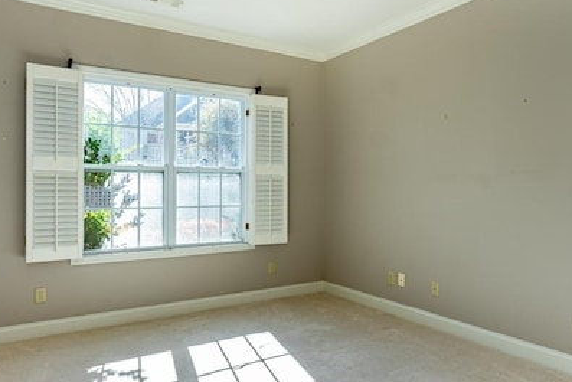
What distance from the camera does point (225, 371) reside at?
9.11 ft

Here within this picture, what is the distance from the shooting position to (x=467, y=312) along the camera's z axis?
3236 mm

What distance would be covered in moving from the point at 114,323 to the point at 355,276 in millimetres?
2322

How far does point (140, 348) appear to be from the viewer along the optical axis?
10.4 ft

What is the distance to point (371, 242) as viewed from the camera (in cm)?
417

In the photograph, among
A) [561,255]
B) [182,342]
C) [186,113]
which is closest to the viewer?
[561,255]

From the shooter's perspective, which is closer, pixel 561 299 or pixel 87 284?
pixel 561 299

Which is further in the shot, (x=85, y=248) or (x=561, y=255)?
(x=85, y=248)

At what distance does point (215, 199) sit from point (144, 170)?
0.76m

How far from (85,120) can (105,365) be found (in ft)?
6.52

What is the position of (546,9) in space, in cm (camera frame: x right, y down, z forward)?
(175, -122, 270)

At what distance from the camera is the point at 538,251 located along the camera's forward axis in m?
2.79

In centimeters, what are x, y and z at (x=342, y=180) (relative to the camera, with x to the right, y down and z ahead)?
(62, -11, 454)

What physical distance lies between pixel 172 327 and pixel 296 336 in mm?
1063

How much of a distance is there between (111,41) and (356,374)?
330cm

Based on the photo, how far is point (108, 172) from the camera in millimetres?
3719

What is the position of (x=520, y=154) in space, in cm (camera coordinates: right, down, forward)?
(166, -26, 288)

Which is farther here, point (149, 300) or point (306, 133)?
point (306, 133)

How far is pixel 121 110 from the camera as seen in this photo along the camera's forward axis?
3755 mm

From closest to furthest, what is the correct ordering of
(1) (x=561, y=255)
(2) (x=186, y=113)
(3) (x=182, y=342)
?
1. (1) (x=561, y=255)
2. (3) (x=182, y=342)
3. (2) (x=186, y=113)

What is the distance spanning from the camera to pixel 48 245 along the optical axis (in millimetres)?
3316

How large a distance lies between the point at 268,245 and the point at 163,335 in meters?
1.43

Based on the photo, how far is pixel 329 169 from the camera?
474 centimetres
